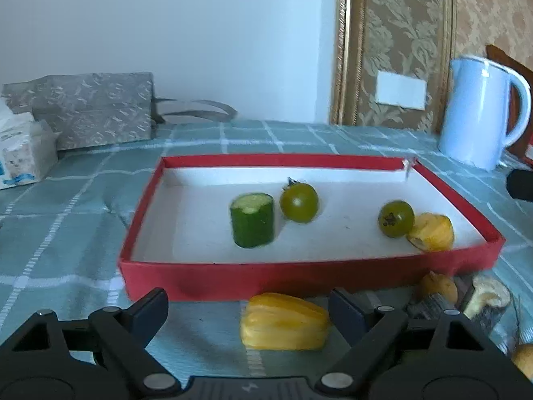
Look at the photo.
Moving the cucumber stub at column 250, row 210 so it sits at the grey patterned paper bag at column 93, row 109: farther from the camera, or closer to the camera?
farther
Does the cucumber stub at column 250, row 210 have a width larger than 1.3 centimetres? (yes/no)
Yes
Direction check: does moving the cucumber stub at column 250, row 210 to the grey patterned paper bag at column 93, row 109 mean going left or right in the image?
left
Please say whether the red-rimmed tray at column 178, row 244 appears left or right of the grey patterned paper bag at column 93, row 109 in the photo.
right
